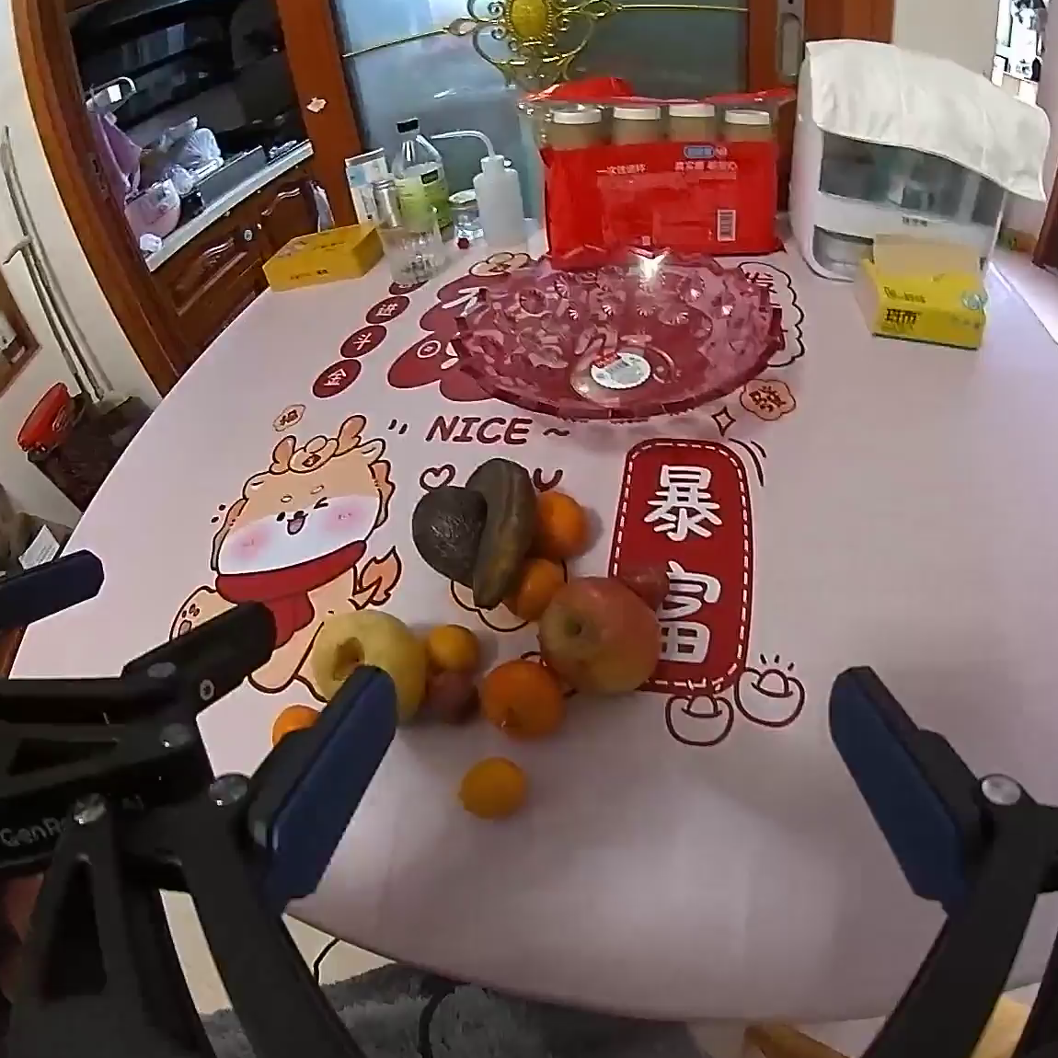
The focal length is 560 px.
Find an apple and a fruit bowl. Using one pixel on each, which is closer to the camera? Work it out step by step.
Apple: at (598, 632), depth ≈ 28.9 cm
Fruit bowl: at (634, 333), depth ≈ 54.1 cm
Depths: 28.9 < 54.1
Answer: apple
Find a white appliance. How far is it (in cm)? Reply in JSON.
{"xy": [910, 142], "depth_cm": 42.2}
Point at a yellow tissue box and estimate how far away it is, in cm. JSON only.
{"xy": [920, 292], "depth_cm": 49.5}
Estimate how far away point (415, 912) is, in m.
0.239
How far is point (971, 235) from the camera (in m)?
0.499
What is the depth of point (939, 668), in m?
0.311
